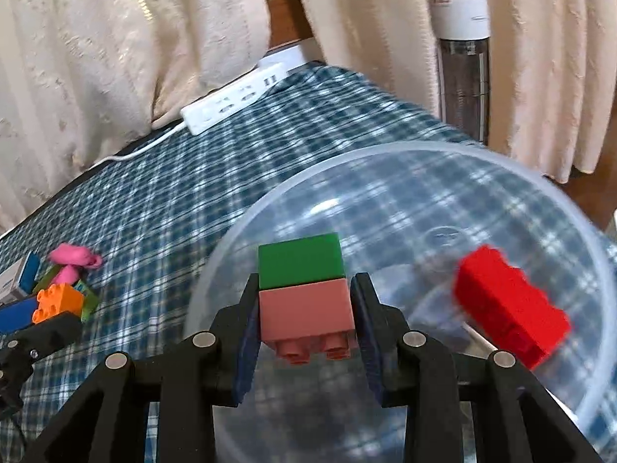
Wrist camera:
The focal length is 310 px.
The actual length of the green brick at x=311, y=259 is close to thirty-one millimetres.
The distance from the bottle at x=459, y=7 to the green brick at x=311, y=259 is five hundred sixteen millimetres.
